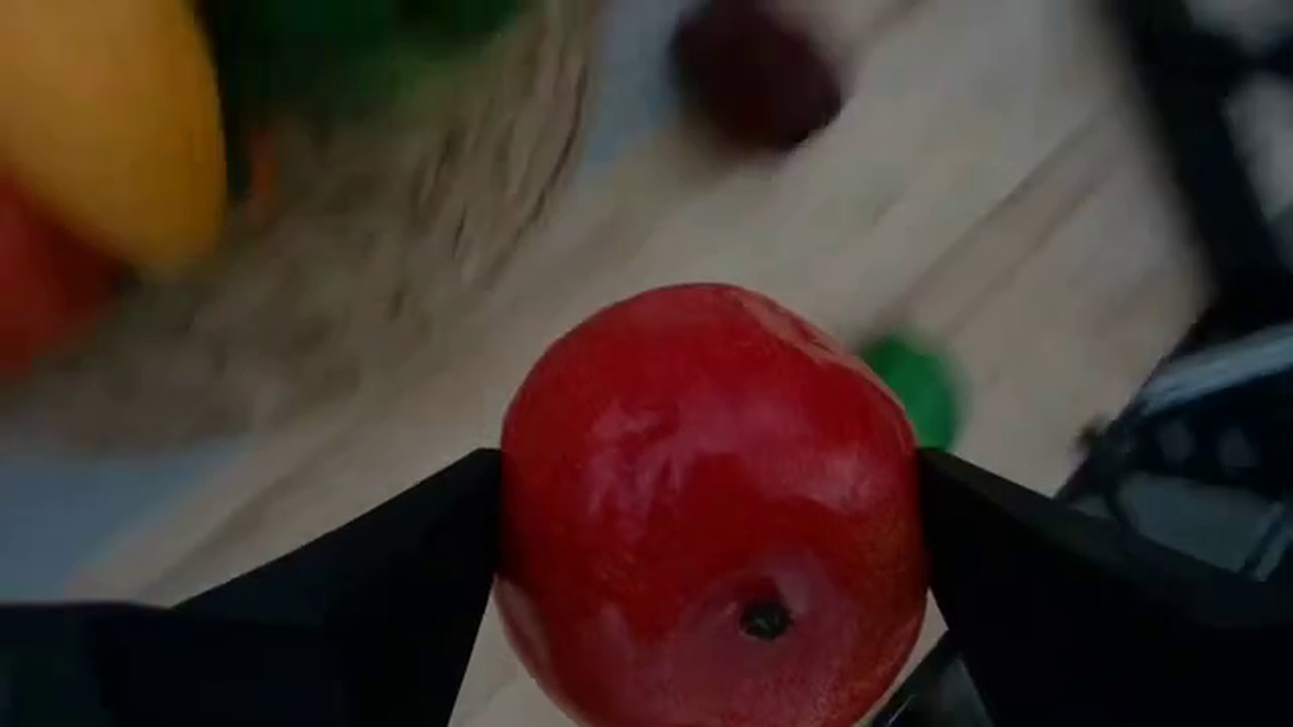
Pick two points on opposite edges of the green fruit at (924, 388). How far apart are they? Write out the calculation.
Physical span ≈ 6.1 cm
Edge pixels: (889, 336), (956, 434)
Span in pixels = √((956 - 889)² + (434 - 336)²) = 119 px
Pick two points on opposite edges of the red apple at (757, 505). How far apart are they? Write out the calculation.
Physical span ≈ 5.9 cm
Edge pixels: (506, 505), (916, 505)
Span in pixels = 916 - 506 = 410 px
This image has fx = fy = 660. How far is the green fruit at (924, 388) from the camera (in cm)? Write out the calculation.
Depth = focal length × physical span / span in pixels = 660 × 6.1 / 119 = 33.8 cm
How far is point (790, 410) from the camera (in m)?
0.09
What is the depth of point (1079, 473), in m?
0.47
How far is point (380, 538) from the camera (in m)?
0.07
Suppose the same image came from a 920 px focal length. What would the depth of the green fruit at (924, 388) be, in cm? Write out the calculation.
Depth = focal length × physical span / span in pixels = 920 × 6.1 / 119 = 47.2 cm
